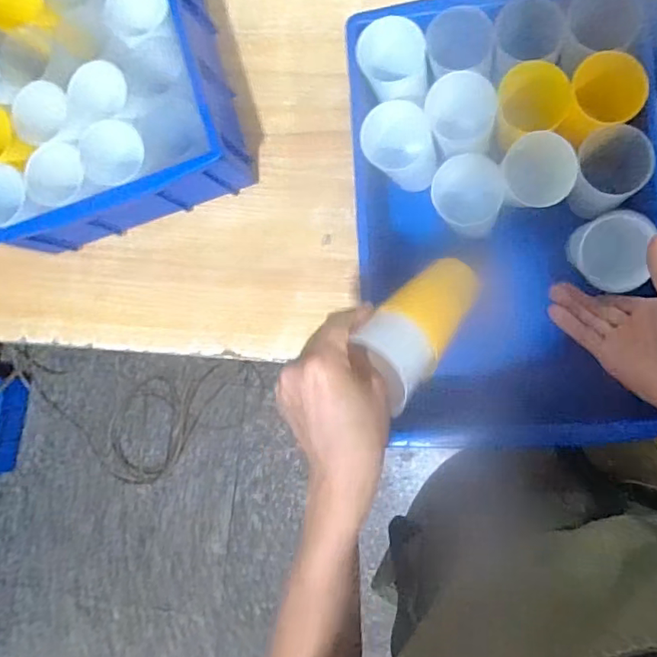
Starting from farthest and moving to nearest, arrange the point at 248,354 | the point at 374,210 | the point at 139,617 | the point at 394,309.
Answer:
1. the point at 139,617
2. the point at 248,354
3. the point at 374,210
4. the point at 394,309

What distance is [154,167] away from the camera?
530mm

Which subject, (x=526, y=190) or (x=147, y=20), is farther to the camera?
(x=147, y=20)

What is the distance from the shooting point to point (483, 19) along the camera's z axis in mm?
440

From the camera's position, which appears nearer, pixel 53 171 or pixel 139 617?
pixel 53 171

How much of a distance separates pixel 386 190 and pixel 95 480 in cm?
134.0

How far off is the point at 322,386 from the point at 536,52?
0.364 meters

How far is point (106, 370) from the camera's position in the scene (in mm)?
1497

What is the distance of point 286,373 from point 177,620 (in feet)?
4.332

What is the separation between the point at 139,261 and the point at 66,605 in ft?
4.031

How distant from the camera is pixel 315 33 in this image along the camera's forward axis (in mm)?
582

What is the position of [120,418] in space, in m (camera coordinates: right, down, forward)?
(-0.530, 0.232, 1.501)

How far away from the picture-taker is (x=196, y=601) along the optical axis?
1415mm

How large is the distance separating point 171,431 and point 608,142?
1.281m

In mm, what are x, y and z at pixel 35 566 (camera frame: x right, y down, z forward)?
(-727, 602, 1506)

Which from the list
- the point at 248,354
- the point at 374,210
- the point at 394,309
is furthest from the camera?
the point at 248,354

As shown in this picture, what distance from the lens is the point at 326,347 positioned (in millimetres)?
336

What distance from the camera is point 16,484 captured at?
1540mm

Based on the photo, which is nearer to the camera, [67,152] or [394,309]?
[394,309]

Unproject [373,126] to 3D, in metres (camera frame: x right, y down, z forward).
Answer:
(0.043, -0.182, 0.458)

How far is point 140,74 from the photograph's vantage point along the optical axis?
1.780 ft

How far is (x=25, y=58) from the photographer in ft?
1.864
